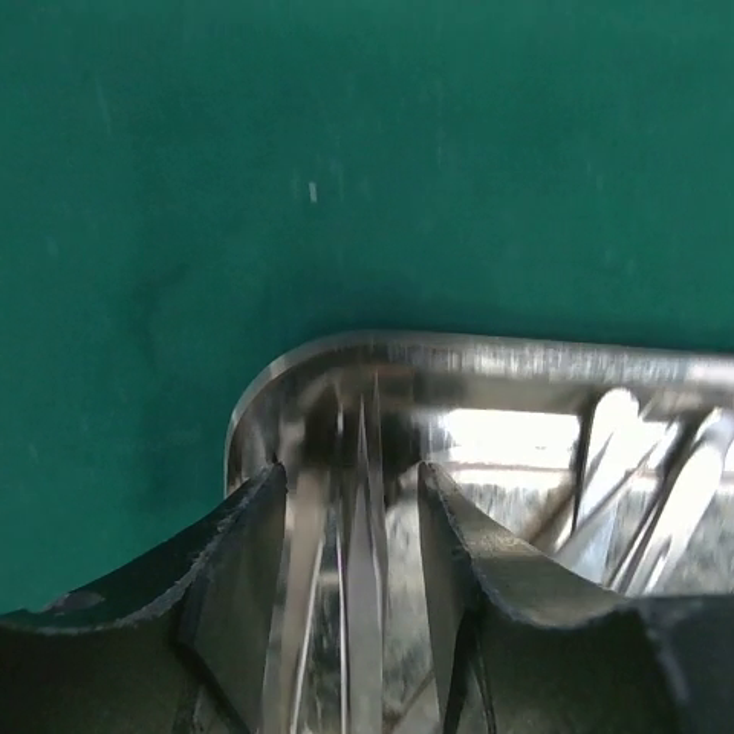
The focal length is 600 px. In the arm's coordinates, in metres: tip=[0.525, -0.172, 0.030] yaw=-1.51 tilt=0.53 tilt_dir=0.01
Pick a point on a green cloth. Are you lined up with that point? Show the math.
Green cloth: pixel (147, 194)
Spot straight below the gripper: (353, 460)
Error right in the image ≈ -0.045 m
Error up in the image ≈ 0.065 m
Image right, in the arm's axes = (cos(yaw), sin(yaw)) = (cos(-1.51), sin(-1.51)) = (0.061, -0.998)
Image up, in the arm's axes = (-sin(yaw), cos(yaw)) = (0.998, 0.061)
Move = error right × image right + error up × image up = -0.045 × (0.061, -0.998) + 0.065 × (0.998, 0.061) = (0.062, 0.049) m
Target = tip + move = (0.525, -0.172) + (0.062, 0.049) = (0.587, -0.123) m
Length of the move = √(0.062² + 0.049²) = 0.079 m
Lined up (within 0.02 m)? 0.079 ≥ 0.02, so no
